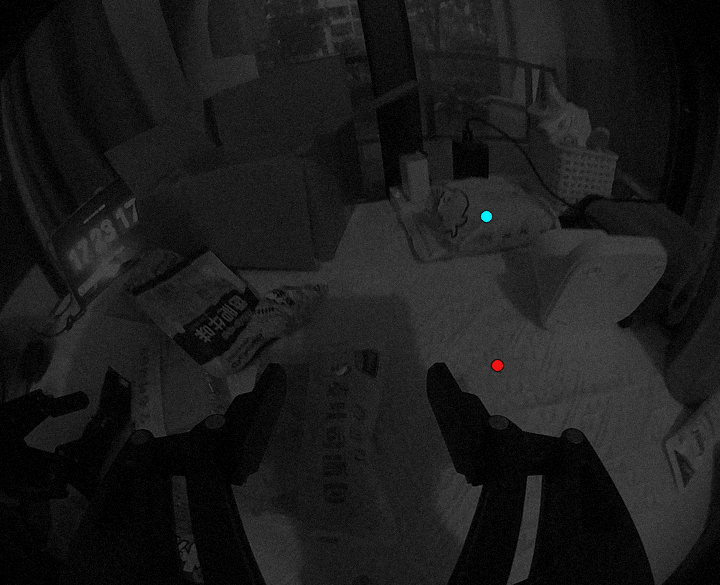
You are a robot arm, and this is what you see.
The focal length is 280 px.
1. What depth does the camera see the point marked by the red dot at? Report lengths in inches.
6.9 inches
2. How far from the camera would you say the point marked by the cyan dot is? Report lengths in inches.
8.3 inches
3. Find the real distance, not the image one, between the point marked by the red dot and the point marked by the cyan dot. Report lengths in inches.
4.8 inches
